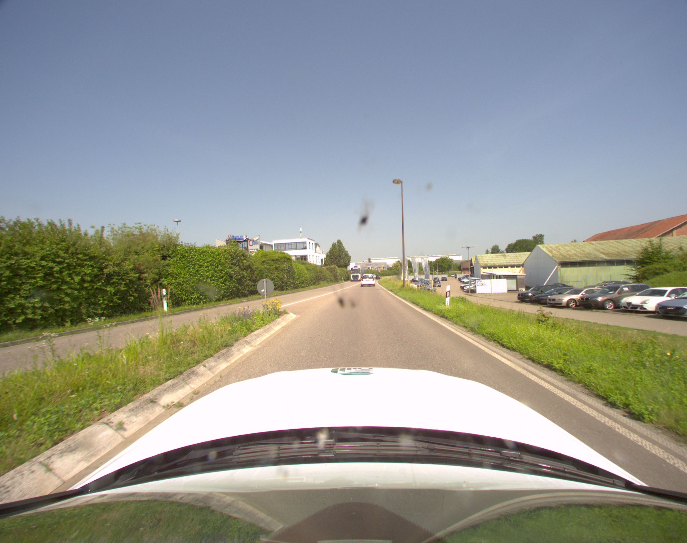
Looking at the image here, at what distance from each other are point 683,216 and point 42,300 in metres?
106

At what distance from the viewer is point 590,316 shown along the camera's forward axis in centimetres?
1524

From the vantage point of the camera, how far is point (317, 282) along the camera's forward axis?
120 feet

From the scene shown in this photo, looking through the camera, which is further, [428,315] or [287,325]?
[428,315]

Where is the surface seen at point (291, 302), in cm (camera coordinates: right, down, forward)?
(-327, 182, 1478)

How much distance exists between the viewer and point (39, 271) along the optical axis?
815 centimetres

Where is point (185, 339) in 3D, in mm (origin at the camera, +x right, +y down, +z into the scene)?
(-3252, 1373, 5144)

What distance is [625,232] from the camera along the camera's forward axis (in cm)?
7868

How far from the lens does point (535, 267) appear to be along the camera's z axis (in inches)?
1858

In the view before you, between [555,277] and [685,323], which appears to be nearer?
[685,323]

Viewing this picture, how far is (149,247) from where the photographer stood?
1175cm

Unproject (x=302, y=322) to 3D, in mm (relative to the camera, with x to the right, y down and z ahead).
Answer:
(-1403, 1603, 7896)

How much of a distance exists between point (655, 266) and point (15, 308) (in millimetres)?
39249

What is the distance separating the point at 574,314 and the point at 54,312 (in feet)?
82.6

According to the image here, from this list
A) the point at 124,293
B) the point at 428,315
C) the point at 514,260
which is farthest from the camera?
the point at 514,260

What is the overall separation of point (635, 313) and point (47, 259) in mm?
28750

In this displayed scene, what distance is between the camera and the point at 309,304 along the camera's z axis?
12.9 meters

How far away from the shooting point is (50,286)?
8206 mm

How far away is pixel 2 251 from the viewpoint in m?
7.36

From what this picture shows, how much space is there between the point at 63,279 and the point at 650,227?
4280 inches

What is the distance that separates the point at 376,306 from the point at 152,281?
10256 millimetres

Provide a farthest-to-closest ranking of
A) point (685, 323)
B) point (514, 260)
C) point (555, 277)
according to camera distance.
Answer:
point (514, 260)
point (555, 277)
point (685, 323)

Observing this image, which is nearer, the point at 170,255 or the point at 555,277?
the point at 170,255
